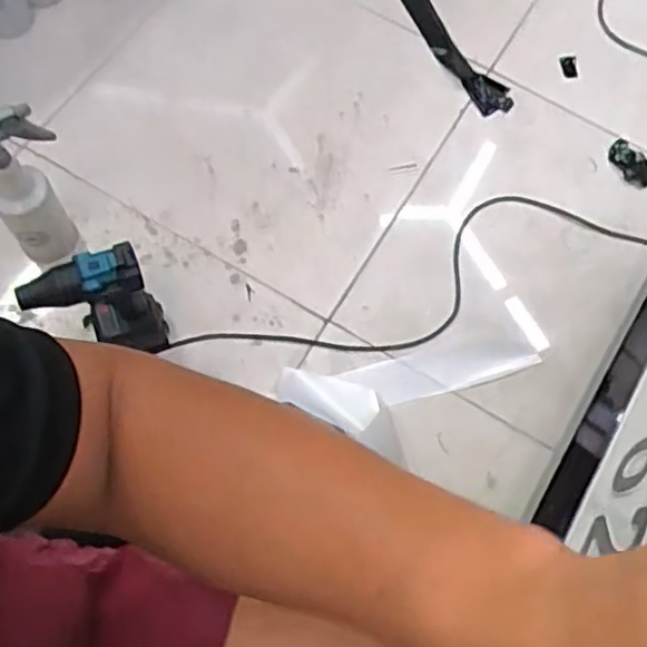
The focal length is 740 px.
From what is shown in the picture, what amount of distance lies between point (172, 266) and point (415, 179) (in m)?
0.444

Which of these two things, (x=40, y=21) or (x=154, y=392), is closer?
(x=154, y=392)

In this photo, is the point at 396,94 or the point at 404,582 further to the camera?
the point at 396,94

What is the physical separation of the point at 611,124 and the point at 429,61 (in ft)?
1.232

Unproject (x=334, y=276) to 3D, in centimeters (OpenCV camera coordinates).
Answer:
(1.9, -7.8, 122.1)

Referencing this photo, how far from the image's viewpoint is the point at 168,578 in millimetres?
494

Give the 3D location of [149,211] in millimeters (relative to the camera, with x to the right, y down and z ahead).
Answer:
(-302, -197, 1302)

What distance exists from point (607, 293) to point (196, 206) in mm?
725

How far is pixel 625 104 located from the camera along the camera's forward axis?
1.369 meters

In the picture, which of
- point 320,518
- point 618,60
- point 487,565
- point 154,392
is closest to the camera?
point 487,565

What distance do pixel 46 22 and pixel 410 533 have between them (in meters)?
1.501

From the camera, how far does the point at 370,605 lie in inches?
10.93

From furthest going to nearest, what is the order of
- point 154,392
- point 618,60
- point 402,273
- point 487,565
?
point 618,60 > point 402,273 > point 154,392 > point 487,565

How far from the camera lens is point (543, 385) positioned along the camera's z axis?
3.988 ft

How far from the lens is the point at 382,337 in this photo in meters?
1.175

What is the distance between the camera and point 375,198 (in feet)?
4.180

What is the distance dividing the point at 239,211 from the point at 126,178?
20.4 centimetres

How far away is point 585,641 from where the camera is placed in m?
0.219

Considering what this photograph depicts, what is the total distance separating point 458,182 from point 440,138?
0.093 metres

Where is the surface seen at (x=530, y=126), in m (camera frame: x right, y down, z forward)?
(0.377, -0.359, 1.315)

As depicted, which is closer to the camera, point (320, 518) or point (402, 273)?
point (320, 518)

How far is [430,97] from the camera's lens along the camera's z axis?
4.538ft

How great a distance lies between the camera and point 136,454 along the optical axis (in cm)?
33.0
